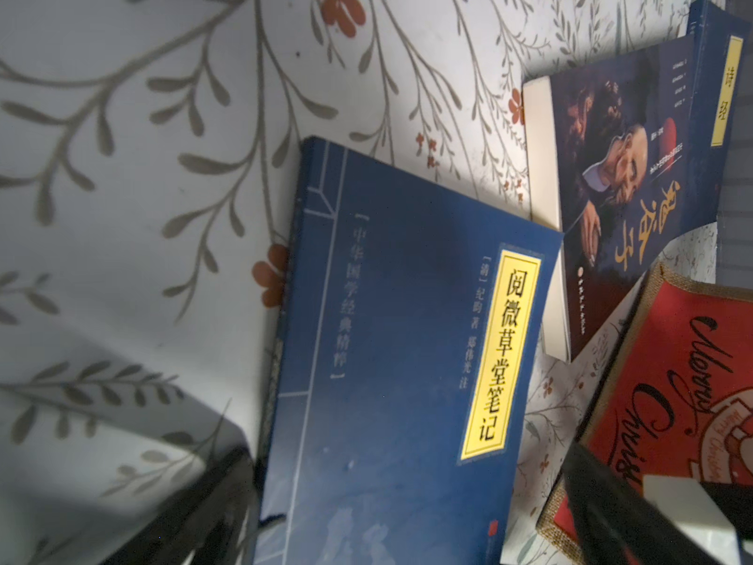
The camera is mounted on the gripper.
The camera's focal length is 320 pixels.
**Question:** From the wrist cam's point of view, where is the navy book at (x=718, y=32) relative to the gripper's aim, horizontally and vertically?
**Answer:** right by 26.6 cm; up by 14.4 cm

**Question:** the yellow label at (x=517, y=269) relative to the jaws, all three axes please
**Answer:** right by 4.8 cm; up by 3.1 cm; forward by 6.1 cm

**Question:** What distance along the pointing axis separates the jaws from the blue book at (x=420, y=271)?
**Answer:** about 3.5 cm

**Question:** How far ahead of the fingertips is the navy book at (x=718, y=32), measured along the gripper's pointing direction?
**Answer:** about 26.7 cm

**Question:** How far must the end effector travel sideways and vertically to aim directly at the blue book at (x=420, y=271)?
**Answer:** right by 0.5 cm; up by 4.3 cm

